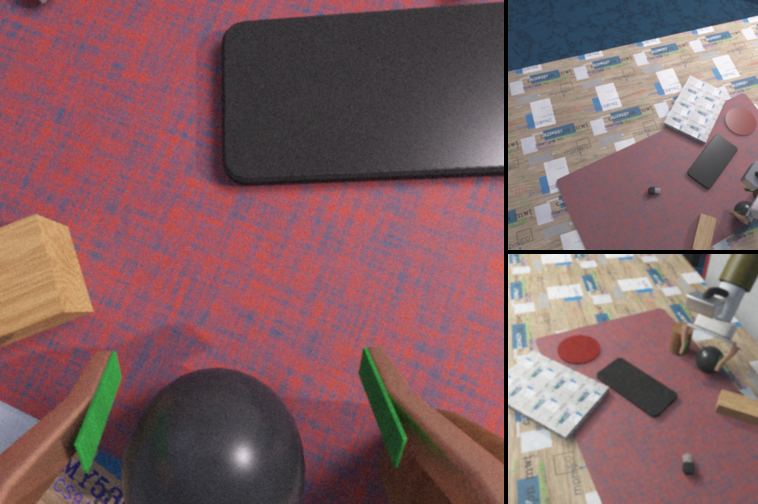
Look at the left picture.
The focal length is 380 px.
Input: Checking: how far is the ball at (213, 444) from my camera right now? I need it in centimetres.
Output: Approx. 9.7 cm.
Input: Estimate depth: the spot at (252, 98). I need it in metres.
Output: Approx. 0.159 m.
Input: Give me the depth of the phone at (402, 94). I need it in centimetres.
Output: Approx. 15.6 cm.
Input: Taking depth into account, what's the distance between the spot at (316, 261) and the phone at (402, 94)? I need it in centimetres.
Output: Approx. 7.7 cm.
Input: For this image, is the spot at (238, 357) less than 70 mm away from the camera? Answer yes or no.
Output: No.
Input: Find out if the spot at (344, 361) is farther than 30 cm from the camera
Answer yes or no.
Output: No.
